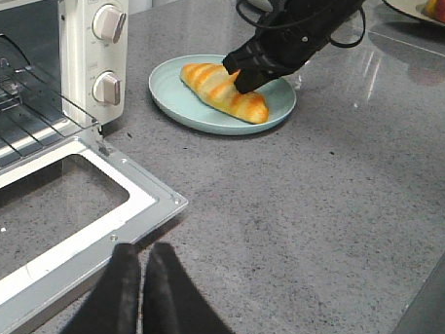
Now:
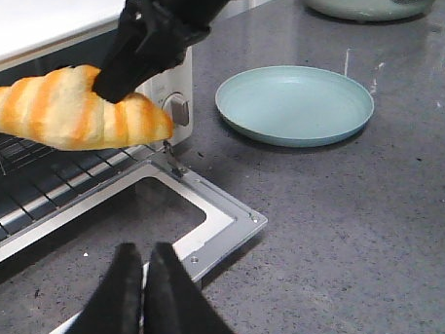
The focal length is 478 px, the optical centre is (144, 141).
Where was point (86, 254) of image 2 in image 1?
[3, 229]
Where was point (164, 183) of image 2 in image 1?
[90, 161]
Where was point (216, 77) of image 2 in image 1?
[151, 60]
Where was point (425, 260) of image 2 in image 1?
[328, 246]
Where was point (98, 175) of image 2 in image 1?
[22, 150]
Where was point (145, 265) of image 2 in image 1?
[64, 241]
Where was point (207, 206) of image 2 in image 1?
[131, 186]
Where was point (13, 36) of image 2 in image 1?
out of view
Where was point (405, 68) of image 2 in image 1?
[327, 67]
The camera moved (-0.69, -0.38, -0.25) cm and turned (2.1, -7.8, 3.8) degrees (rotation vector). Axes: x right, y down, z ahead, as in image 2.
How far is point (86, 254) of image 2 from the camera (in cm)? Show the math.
Match in image 1: (3, 229)
Lens distortion: small
Corrected for the turn = (3, 229) rotated by (-2.1, 7.8, -3.8) degrees = (77, 251)
Shift in x = 77 - 86 = -9 px, too small to triangulate
Depth by eye ≈ 45.9 cm
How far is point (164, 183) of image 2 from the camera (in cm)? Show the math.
Match in image 1: (90, 161)
Lens distortion: small
Corrected for the turn = (90, 161) rotated by (-2.1, 7.8, -3.8) degrees = (157, 180)
Shift in x = 157 - 164 = -7 px, too small to triangulate
Depth by eye ≈ 49.4 cm
